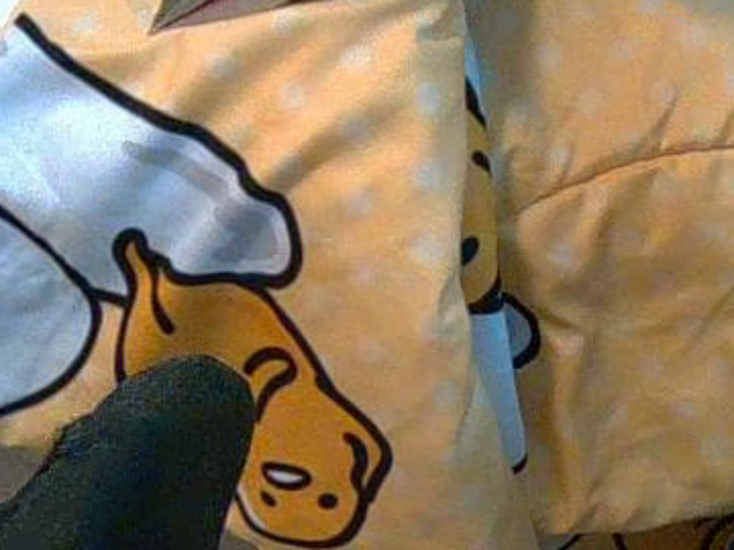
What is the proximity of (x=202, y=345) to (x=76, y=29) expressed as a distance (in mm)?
132

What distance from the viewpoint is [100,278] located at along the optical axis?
0.345 m

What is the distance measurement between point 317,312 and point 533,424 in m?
0.127

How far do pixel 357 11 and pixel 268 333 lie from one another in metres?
0.124

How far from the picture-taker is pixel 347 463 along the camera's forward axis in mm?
334

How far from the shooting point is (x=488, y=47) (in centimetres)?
33.3

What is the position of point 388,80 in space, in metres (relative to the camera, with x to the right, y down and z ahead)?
(0.008, -0.065, 0.288)

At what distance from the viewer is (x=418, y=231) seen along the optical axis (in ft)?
0.943

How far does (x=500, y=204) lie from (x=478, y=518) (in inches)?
5.06

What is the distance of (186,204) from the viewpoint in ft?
1.049

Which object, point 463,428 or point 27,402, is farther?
point 27,402

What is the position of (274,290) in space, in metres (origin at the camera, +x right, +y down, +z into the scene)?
(-0.034, 0.007, 0.319)

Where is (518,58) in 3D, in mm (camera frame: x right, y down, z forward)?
(61, -85, 333)

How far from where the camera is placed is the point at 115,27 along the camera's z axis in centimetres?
33.6

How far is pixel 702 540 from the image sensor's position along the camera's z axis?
1.819 ft

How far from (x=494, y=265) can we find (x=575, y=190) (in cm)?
4.9

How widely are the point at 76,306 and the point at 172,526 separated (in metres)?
0.291

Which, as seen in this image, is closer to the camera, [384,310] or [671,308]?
[384,310]

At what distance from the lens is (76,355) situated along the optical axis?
36.0 cm

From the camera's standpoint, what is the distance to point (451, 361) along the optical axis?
298 millimetres
